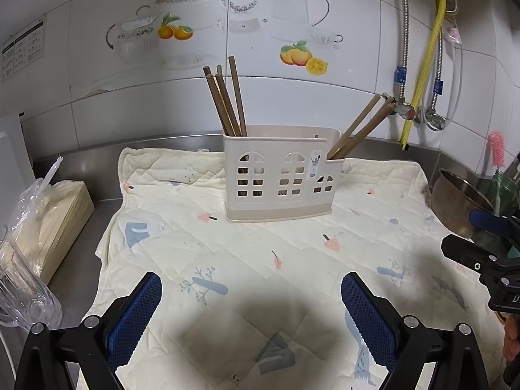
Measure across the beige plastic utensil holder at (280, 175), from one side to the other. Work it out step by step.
Real size ~ 15.4 cm
Opposite edges: (282, 126), (285, 219)
Size in pixels = sqrt((285 - 282)**2 + (219 - 126)**2) = 93 px
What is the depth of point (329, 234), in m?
0.345
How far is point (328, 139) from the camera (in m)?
0.363
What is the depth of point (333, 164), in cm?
33.4
